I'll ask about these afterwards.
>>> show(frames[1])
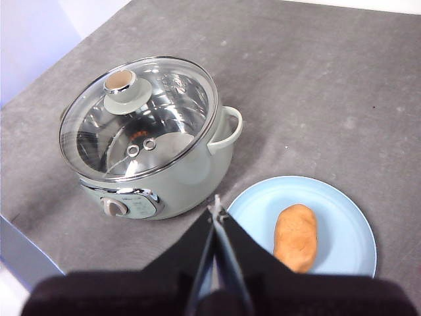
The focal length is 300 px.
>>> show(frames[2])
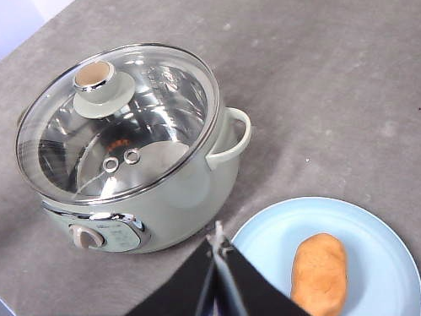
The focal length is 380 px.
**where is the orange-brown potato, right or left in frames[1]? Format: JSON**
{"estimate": "right"}

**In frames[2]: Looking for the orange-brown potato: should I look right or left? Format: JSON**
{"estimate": "right"}

